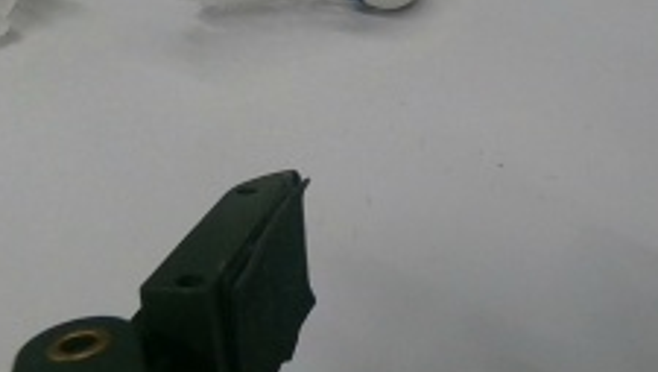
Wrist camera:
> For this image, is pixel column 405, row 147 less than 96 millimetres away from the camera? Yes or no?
No.
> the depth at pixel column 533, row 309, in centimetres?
Pixel column 533, row 309 sits about 13.2 centimetres away.
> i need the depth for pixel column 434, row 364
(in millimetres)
130 millimetres from the camera.
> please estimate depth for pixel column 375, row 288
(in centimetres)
Maybe 14.6 centimetres.
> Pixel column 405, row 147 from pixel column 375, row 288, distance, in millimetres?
Approximately 45 millimetres.
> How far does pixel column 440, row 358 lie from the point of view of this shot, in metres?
Looks like 0.131 metres.
